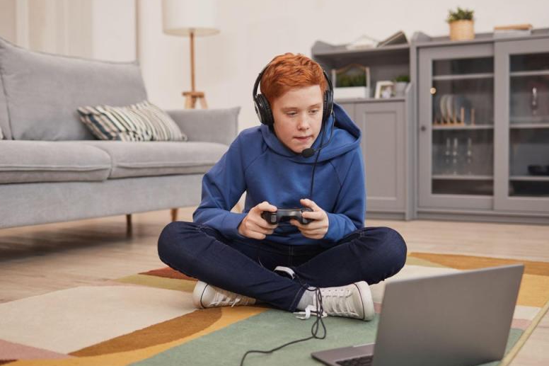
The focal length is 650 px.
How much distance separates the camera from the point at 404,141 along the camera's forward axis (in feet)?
12.5

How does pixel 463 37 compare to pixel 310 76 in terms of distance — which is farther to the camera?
pixel 463 37

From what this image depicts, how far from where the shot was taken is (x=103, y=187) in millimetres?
2635

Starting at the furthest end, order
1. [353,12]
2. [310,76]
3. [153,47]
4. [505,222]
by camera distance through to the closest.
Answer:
[153,47] > [353,12] > [505,222] > [310,76]

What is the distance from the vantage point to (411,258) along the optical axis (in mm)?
2440

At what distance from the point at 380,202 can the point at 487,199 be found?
61cm

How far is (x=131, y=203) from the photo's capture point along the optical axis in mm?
2773

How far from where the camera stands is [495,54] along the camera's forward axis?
143 inches

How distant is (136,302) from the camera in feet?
5.72

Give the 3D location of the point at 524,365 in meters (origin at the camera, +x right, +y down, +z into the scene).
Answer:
(0.47, 0.35, 1.22)

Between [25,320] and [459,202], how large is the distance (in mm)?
2757

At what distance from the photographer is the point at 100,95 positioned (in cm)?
329

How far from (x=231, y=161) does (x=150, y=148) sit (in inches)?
48.0

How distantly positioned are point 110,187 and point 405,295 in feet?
6.25

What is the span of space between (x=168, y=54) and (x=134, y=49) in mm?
284

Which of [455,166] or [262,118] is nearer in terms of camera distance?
[262,118]

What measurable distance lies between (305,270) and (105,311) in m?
0.51

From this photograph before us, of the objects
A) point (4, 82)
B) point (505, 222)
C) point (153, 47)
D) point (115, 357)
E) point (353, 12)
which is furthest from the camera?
point (153, 47)

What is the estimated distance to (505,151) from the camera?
11.9ft

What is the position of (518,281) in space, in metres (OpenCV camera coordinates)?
(0.42, 0.17, 1.11)

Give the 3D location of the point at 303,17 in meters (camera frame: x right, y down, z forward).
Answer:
(0.20, -1.14, 4.52)

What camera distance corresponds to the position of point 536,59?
3569 mm

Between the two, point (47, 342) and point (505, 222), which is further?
point (505, 222)
